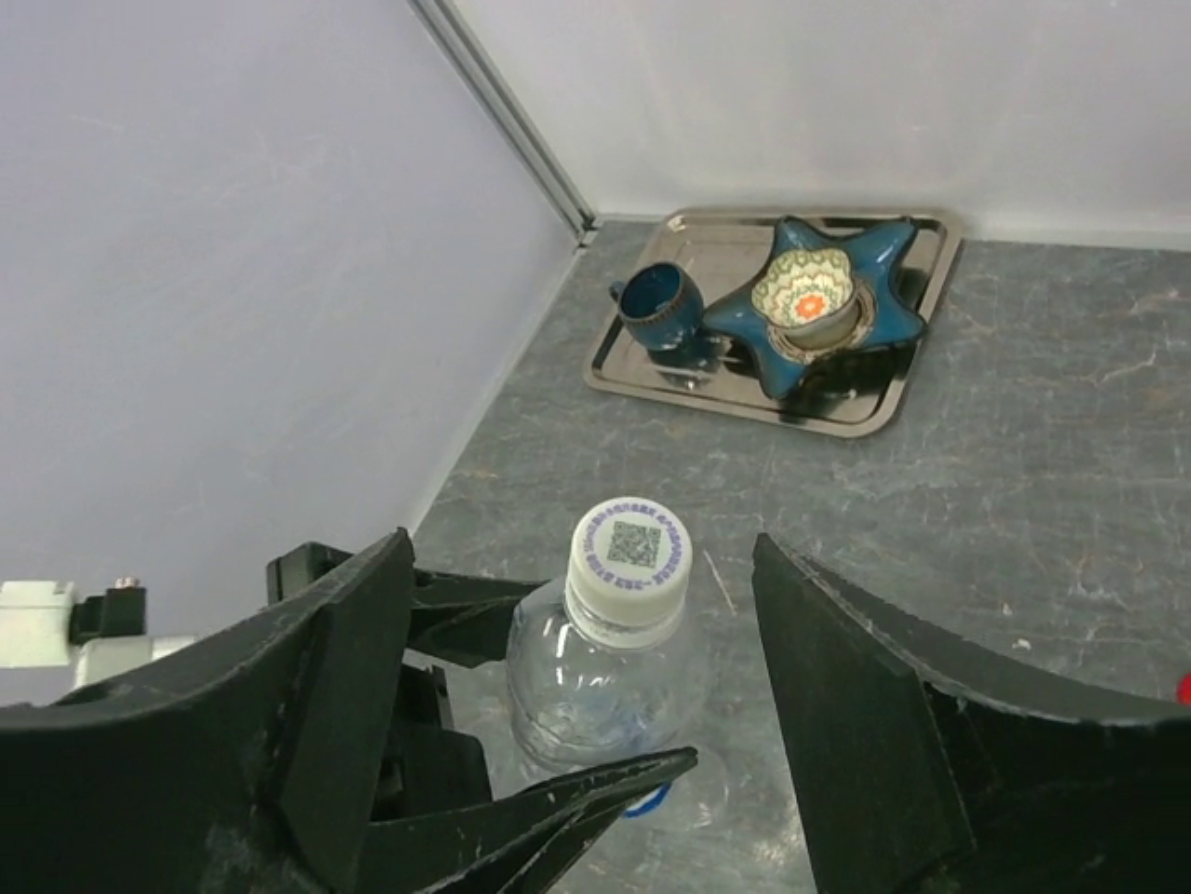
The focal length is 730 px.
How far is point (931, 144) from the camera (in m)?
0.647
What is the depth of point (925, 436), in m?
0.604
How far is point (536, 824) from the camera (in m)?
0.213
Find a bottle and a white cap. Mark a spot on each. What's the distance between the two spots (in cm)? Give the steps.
Bottle: at (605, 660), depth ≈ 20.6 cm
White cap: at (629, 544), depth ≈ 18.0 cm
Gap across the image ≈ 3.7 cm
Depth gap = 20.6 - 18.0 = 2.6 cm
Total distance = √(gap across the image² + depth gap²) = √(3.7² + 2.6²) = 4.5 cm
